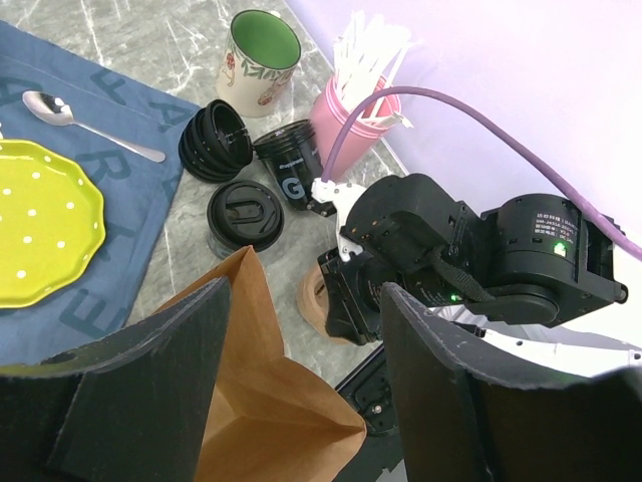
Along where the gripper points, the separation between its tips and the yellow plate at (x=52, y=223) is 213 mm.
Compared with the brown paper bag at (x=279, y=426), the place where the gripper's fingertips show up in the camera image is higher.
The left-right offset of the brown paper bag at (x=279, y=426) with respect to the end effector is 25 mm to the left.
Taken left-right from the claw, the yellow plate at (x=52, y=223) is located 300 mm to the left.
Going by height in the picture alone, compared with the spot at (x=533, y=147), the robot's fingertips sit lower.
